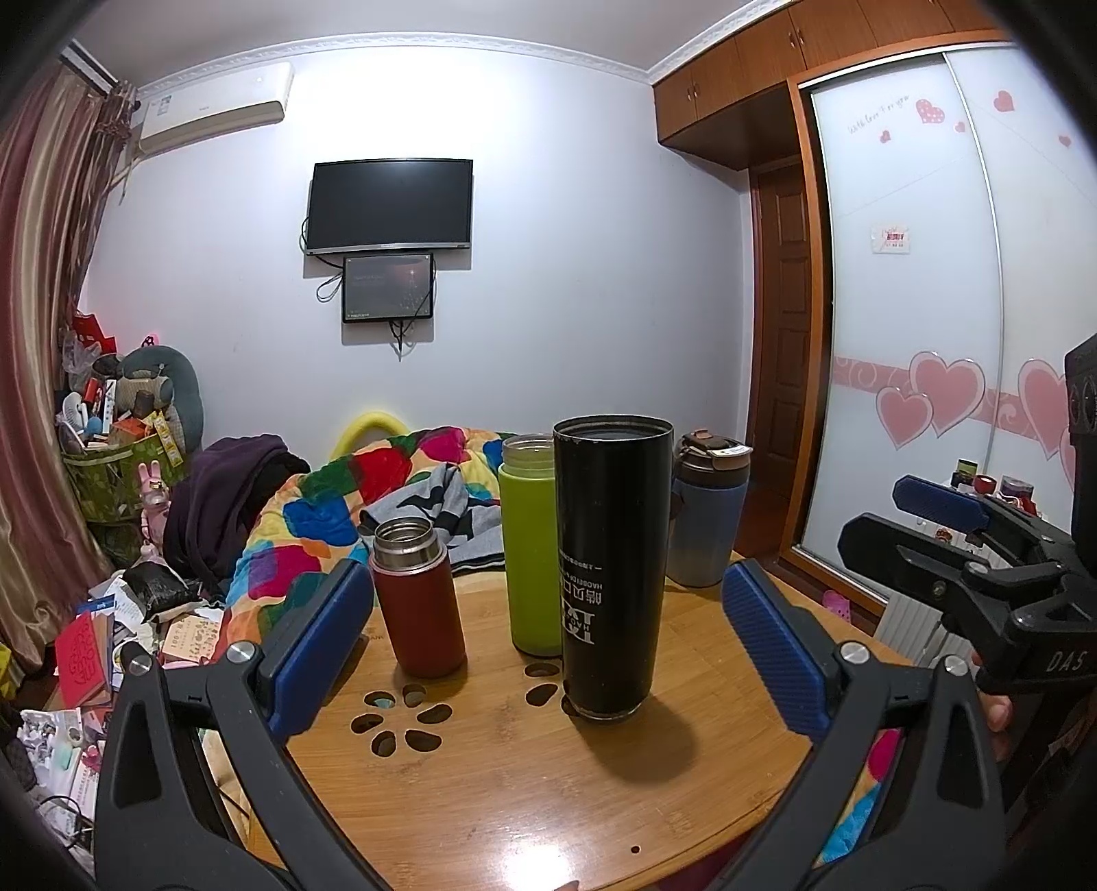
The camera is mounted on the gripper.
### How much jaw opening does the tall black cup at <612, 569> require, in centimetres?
5.8

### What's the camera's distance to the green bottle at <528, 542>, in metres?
0.298

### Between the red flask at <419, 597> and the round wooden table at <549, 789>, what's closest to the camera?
round wooden table

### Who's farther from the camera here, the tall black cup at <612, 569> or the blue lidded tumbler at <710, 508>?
blue lidded tumbler

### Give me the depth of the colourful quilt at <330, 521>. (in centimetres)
76.8

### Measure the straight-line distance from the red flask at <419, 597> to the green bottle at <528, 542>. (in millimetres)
89

